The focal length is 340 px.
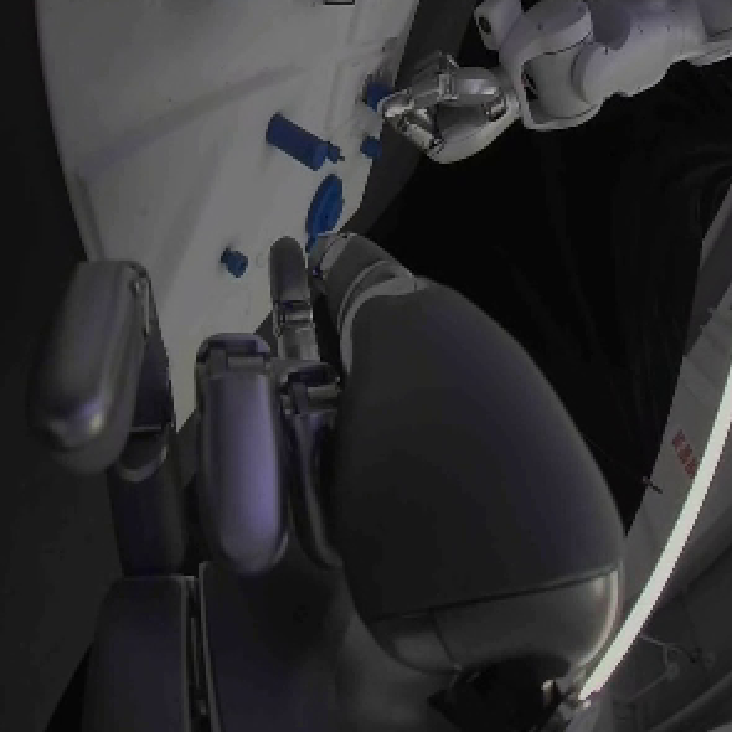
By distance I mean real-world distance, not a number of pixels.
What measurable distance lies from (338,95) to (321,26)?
65mm

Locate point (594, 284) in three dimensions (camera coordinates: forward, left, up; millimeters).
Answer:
(806, -647, 173)

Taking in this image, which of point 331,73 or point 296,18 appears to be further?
point 331,73

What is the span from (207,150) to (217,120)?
0.013m

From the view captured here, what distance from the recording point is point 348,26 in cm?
20.2

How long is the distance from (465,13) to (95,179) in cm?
69.5

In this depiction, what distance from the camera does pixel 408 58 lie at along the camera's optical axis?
0.352m

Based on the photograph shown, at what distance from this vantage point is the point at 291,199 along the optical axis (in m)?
0.276

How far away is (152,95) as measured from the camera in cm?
10.6

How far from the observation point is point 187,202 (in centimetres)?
14.6

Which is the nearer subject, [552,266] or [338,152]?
[338,152]

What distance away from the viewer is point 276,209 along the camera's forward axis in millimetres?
259

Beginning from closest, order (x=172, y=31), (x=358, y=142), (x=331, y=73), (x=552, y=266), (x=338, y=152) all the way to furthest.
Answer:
(x=172, y=31)
(x=331, y=73)
(x=338, y=152)
(x=358, y=142)
(x=552, y=266)

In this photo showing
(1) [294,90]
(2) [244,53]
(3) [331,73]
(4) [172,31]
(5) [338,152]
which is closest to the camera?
(4) [172,31]

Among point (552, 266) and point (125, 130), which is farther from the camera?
point (552, 266)

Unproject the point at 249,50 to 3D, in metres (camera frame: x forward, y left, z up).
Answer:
(0.140, 0.063, 0.133)

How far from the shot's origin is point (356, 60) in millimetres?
234

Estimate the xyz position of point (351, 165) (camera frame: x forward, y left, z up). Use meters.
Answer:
(0.373, 0.018, 0.193)

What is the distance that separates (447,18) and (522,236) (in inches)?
19.30

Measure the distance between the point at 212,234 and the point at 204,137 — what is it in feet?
0.172

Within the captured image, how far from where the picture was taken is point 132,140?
0.108 metres

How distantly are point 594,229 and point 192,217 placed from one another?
3.189ft

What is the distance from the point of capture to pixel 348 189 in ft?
1.353
